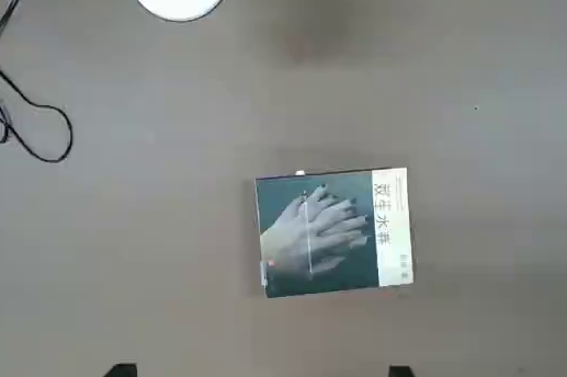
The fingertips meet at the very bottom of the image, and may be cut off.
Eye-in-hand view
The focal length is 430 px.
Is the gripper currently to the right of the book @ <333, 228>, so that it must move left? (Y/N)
N
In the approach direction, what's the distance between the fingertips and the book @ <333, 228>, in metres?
about 0.436 metres
